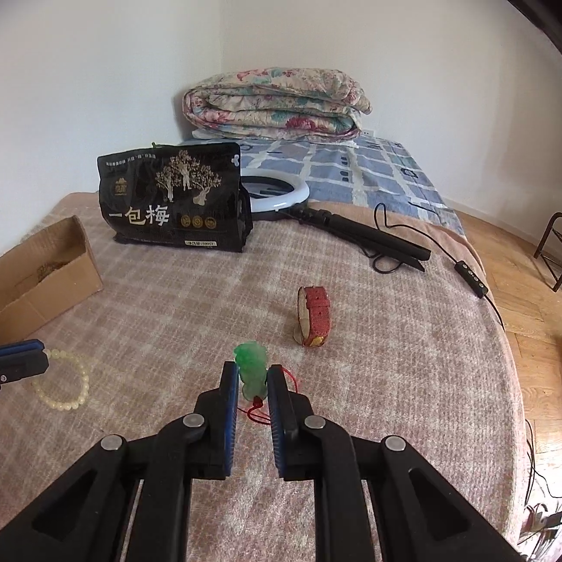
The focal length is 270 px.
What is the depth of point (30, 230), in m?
0.503
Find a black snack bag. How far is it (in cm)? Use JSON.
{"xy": [175, 196], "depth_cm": 33.9}
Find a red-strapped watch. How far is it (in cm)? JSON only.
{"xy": [311, 303], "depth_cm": 22.3}
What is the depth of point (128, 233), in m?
0.385
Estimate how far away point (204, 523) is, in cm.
14.5
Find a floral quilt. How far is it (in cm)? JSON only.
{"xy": [290, 104], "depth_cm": 81.0}
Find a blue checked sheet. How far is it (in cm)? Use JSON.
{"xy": [365, 172], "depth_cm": 65.1}
